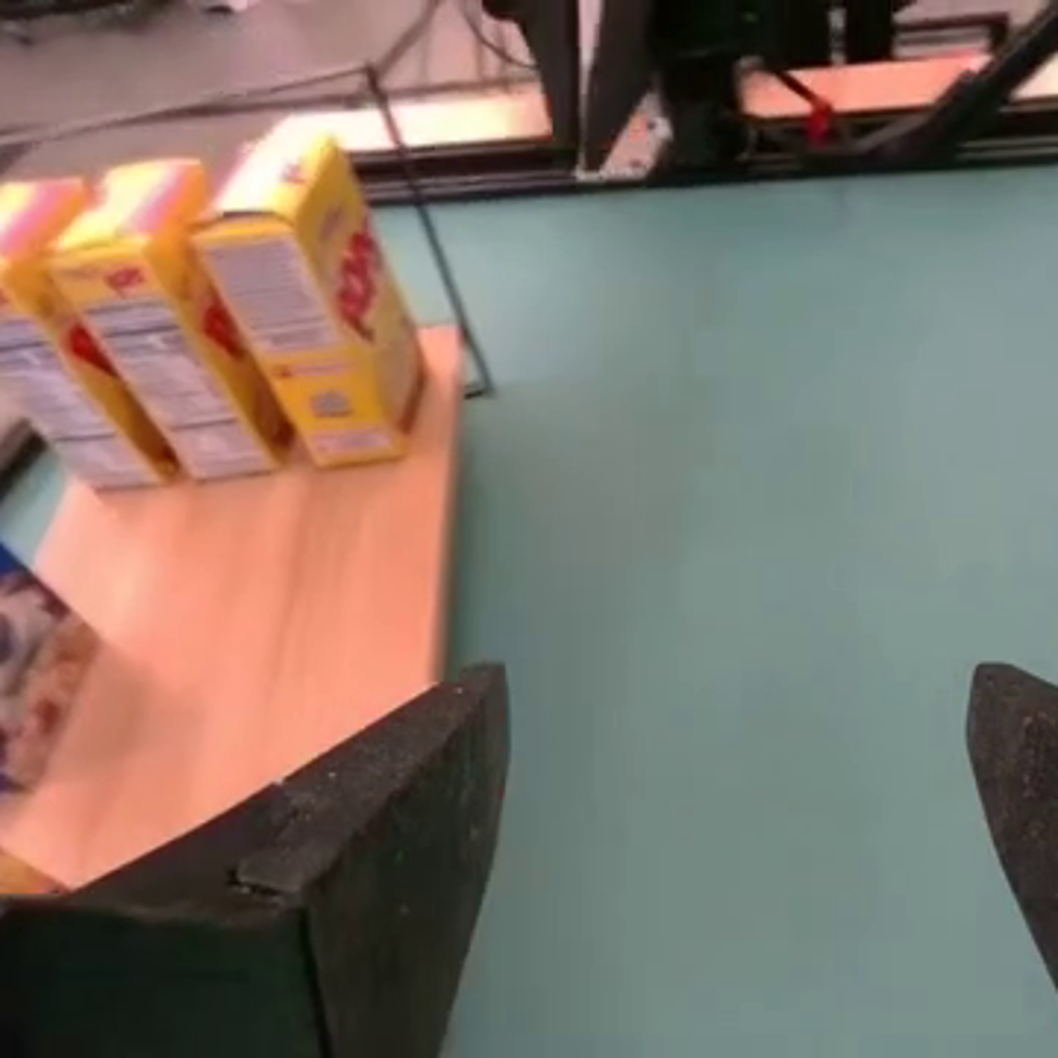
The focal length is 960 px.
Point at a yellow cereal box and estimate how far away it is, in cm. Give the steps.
Position in the image: (283, 239)
Edges: (246, 154), (404, 450)
Apparent size = sqrt((404 - 246)^2 + (450 - 154)^2) = 336 px
Physical size: about 13.4 cm
Depth = focal length * physical size / apparent size = 960 * 13.4 / 336 = 38.3 cm
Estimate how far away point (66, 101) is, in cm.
342.1
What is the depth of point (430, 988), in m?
0.081
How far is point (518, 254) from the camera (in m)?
0.610
